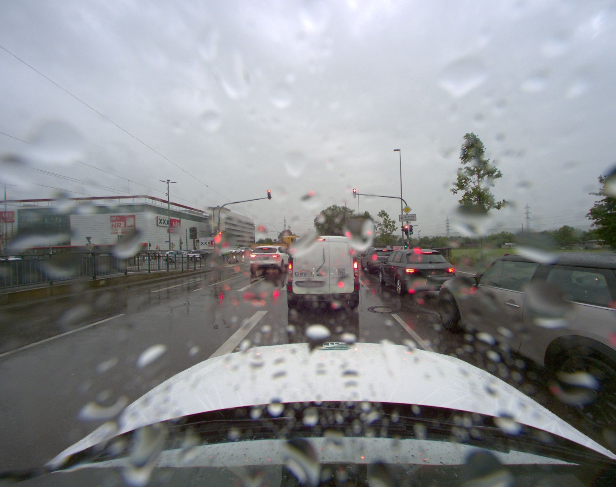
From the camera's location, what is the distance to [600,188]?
94.7 ft

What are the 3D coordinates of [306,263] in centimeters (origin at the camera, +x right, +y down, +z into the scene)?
(0, 46, 590)

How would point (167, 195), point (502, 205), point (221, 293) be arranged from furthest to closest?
point (167, 195), point (221, 293), point (502, 205)

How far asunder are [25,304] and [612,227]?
46.1 meters

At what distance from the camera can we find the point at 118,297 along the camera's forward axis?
1072cm

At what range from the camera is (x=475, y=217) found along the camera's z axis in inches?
622

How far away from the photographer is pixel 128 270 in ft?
37.6

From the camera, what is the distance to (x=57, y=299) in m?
7.99

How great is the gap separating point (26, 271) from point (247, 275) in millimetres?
8189

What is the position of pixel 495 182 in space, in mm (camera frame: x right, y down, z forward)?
(12596, -3998, 16164)

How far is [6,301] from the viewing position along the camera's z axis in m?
7.19

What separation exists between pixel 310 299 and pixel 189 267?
42.1 feet

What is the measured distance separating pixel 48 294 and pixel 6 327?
124 centimetres

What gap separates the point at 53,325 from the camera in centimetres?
838

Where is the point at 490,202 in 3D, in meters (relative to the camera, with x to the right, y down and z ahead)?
(11.22, -2.47, 14.81)

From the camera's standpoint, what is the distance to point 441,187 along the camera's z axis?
21037 mm

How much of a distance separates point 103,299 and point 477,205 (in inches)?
793

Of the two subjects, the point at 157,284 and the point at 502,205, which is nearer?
the point at 157,284

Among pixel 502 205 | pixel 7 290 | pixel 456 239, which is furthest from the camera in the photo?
pixel 456 239

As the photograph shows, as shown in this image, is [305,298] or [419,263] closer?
[305,298]

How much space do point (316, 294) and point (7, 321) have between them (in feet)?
26.4

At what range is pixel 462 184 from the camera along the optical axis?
15880 mm

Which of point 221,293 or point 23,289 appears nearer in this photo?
point 23,289
